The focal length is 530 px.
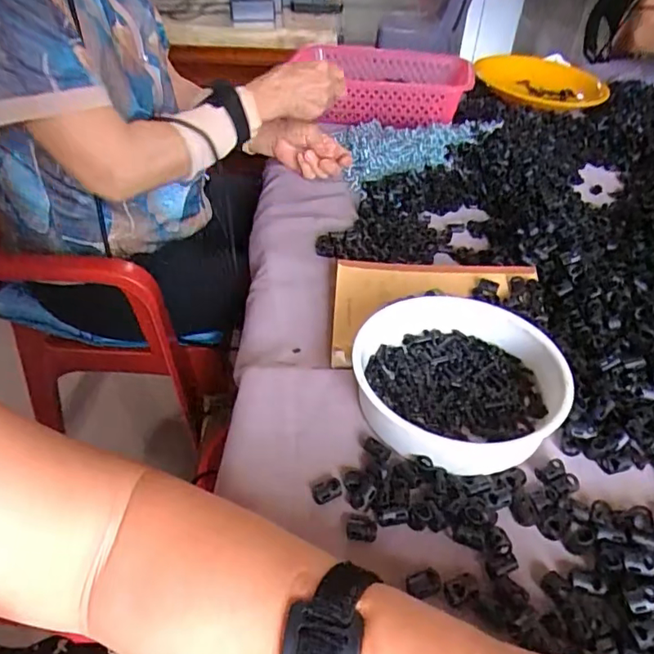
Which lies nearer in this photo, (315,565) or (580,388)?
(315,565)

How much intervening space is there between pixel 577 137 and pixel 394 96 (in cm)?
28.8

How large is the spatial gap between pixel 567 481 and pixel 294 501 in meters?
0.194

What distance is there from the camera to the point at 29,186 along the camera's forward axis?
2.077 feet

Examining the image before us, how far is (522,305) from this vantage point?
0.528 meters

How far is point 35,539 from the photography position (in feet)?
0.843

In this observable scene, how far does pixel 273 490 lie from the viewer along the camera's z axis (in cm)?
37.5

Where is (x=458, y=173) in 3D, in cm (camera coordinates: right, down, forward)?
(17.2, -20.1, 69.9)

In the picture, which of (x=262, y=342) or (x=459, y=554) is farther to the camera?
(x=262, y=342)

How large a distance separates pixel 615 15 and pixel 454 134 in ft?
2.978

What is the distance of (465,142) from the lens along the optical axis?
2.370 feet

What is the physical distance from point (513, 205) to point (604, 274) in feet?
0.539

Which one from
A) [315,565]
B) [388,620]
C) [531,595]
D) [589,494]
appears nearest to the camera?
[388,620]

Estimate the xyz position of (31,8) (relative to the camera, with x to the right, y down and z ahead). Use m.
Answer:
(-0.267, -0.287, 0.480)

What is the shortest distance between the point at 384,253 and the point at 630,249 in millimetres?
267

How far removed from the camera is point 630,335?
46.5 centimetres

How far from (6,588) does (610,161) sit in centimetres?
86.3

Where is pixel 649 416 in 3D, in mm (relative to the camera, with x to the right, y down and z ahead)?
(246, 68, 407)

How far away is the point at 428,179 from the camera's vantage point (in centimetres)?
69.6

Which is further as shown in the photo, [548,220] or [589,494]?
[548,220]

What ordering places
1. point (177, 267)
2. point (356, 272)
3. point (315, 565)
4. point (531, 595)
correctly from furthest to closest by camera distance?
point (177, 267), point (356, 272), point (531, 595), point (315, 565)

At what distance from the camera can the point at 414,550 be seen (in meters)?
0.343

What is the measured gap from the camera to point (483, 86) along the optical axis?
0.925m
